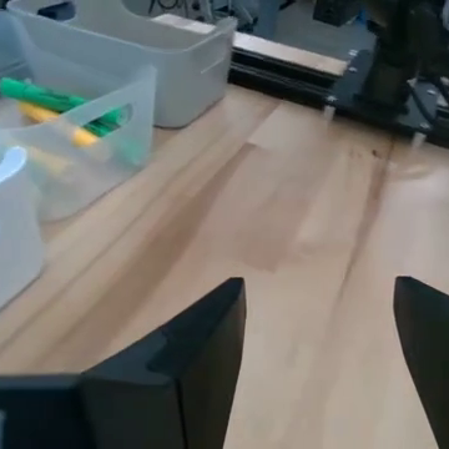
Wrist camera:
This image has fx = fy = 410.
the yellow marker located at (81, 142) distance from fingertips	0.25 m
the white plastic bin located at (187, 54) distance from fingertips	0.33 m
